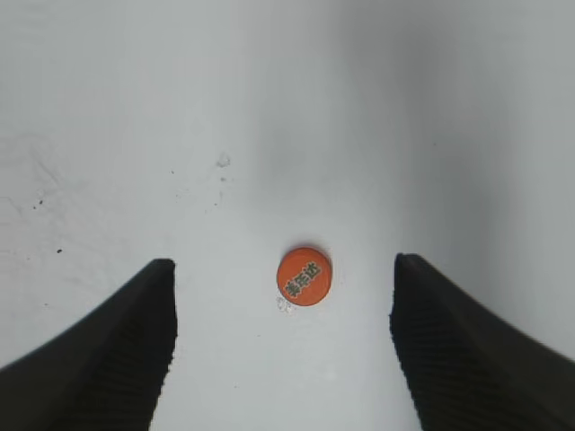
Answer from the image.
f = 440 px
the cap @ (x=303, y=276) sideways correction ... 1.1 centimeters right
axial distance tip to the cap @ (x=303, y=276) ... 8.9 centimeters
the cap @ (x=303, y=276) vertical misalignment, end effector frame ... 5.6 centimeters down
